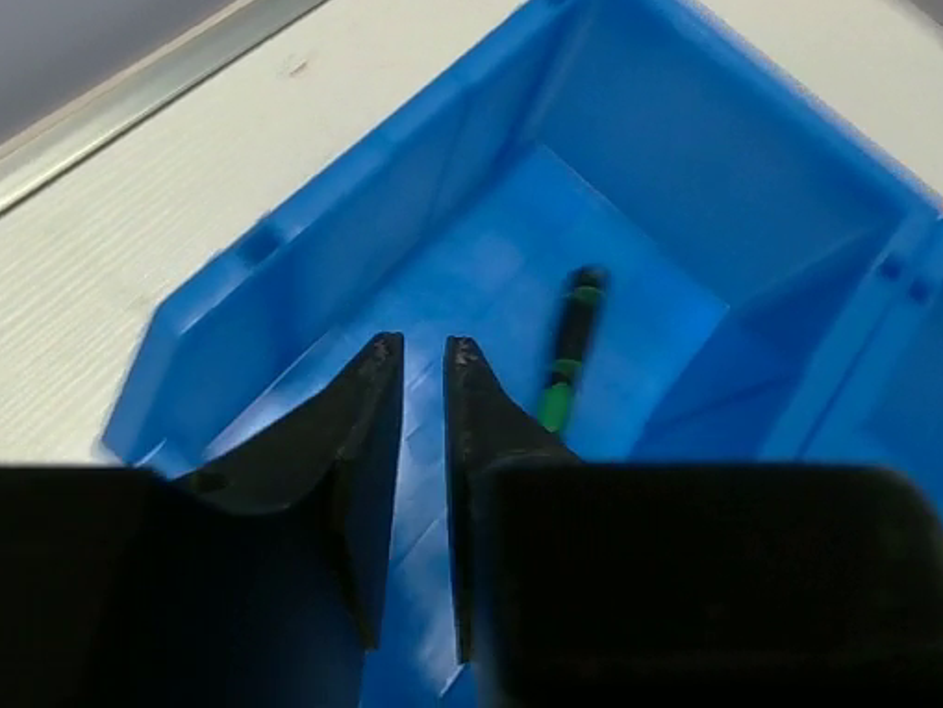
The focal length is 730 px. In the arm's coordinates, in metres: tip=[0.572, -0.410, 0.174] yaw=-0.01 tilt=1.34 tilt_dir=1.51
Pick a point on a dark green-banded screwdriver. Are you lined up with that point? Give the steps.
Dark green-banded screwdriver: at (584, 286)
Spot straight below the gripper: (359, 477)
Offset right in the picture ≈ 0.092 m
Offset up in the picture ≈ 0.084 m
Picture right, in the arm's axes = (cos(yaw), sin(yaw)) = (cos(-0.01), sin(-0.01)) = (1.000, -0.010)
Picture up, in the arm's axes = (-sin(yaw), cos(yaw)) = (0.010, 1.000)
Move = offset right × picture right + offset up × picture up = 0.092 × (1.000, -0.010) + 0.084 × (0.010, 1.000) = (0.093, 0.083) m
Target = tip + move = (0.572, -0.410) + (0.093, 0.083) = (0.665, -0.327) m
Distance to move = √(0.093² + 0.083²) = 0.125 m
Lined up (within 0.02 m)? 0.125 ≥ 0.02, so no
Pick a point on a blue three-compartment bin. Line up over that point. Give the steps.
Blue three-compartment bin: at (803, 308)
Spot straight below the gripper: (359, 477)
Offset right in the picture ≈ 0.147 m
Offset up in the picture ≈ 0.050 m
Picture right, in the arm's axes = (cos(yaw), sin(yaw)) = (cos(-0.01), sin(-0.01)) = (1.000, -0.010)
Picture up, in the arm's axes = (-sin(yaw), cos(yaw)) = (0.010, 1.000)
Move = offset right × picture right + offset up × picture up = 0.147 × (1.000, -0.010) + 0.050 × (0.010, 1.000) = (0.147, 0.049) m
Target = tip + move = (0.572, -0.410) + (0.147, 0.049) = (0.719, -0.361) m
Distance to move = √(0.147² + 0.049²) = 0.155 m
Lined up before the move (within 0.02 m)? 0.155 ≥ 0.02, so no
